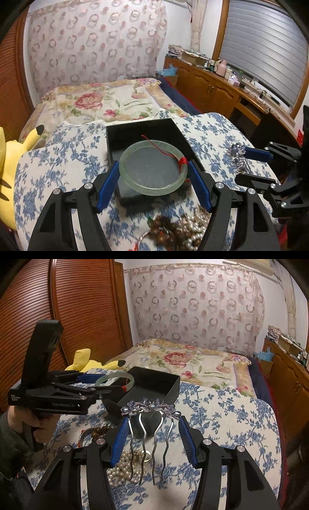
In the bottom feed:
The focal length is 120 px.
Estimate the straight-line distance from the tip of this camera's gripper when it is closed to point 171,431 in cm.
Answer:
10.0

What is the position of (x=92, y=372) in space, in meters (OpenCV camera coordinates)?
(-0.251, -0.069, 0.438)

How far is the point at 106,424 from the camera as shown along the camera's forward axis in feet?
0.779

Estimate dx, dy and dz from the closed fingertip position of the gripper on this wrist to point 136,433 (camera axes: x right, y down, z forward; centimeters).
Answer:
(-3.5, 4.9, 8.8)

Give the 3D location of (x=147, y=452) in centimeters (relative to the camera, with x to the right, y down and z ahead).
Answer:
(-1.1, 10.9, 18.4)

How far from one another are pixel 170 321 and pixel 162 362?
4.042 feet

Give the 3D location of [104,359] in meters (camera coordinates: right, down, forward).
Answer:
(-0.505, -0.302, 1.114)

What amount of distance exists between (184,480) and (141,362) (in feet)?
3.200

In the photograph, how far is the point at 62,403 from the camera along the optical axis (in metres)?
0.094

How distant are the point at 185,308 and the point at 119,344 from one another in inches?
48.51

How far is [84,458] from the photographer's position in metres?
0.060

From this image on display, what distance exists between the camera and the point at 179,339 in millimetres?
1939

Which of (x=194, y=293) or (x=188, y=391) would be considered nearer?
(x=188, y=391)

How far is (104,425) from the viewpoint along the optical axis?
0.778ft

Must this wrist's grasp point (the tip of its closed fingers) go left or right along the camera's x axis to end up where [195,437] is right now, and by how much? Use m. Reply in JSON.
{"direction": "right", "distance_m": 0.031}

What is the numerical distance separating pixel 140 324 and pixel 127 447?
228.4 cm

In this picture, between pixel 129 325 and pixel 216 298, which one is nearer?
pixel 216 298

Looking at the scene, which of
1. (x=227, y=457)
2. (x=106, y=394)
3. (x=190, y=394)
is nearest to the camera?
(x=227, y=457)

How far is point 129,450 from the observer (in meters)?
0.189

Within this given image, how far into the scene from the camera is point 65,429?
226 mm

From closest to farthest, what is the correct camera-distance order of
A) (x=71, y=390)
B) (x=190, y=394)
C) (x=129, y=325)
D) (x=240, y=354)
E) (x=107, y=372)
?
(x=71, y=390)
(x=190, y=394)
(x=107, y=372)
(x=240, y=354)
(x=129, y=325)

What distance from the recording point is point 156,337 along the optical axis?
2.082 metres

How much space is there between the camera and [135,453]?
0.588 feet

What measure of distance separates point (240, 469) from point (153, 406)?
3.90 inches

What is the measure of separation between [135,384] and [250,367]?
44.70 inches

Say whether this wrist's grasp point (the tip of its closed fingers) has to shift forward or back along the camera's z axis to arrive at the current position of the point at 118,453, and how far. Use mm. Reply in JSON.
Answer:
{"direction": "back", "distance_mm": 52}

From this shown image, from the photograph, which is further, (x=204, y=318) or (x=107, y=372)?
(x=204, y=318)
